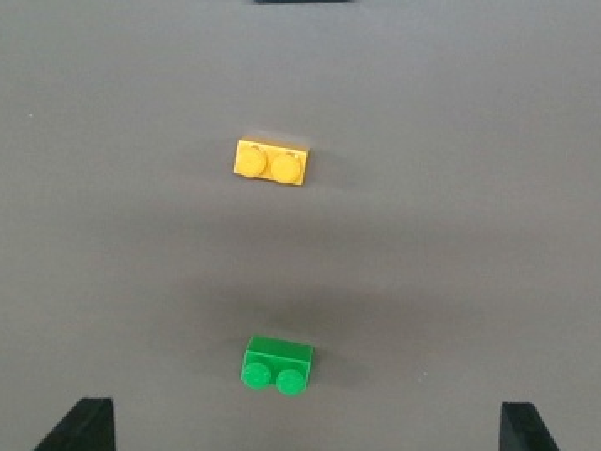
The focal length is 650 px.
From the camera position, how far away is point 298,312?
0.659 meters

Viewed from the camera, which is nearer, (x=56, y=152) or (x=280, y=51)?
(x=280, y=51)

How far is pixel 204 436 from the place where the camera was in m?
0.702

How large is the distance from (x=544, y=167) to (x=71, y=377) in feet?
1.693

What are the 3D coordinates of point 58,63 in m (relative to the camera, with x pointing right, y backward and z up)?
(-0.225, -0.613, 0.152)

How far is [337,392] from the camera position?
67.8cm

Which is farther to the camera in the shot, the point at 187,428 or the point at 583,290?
the point at 187,428

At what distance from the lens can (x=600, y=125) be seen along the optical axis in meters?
0.589

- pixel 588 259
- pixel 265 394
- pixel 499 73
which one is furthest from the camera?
pixel 265 394

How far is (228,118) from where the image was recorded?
0.615 meters

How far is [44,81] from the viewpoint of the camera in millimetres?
618

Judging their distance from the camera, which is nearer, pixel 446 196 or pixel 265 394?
pixel 446 196

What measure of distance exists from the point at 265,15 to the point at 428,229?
0.254 meters

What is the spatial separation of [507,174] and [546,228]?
0.067 m

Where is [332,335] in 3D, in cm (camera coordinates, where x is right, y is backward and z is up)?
(3.3, -66.3, -10.9)

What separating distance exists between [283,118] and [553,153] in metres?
0.258

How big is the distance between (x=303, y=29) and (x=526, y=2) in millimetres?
205

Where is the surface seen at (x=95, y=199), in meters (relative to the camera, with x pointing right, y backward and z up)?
(-0.196, -0.644, 0.026)

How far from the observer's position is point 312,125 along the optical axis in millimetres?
610

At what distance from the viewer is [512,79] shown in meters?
0.585

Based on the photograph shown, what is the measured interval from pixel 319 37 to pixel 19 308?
0.400m

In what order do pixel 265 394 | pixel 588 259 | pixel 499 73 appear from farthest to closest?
pixel 265 394 > pixel 588 259 > pixel 499 73

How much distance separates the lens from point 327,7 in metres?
0.581
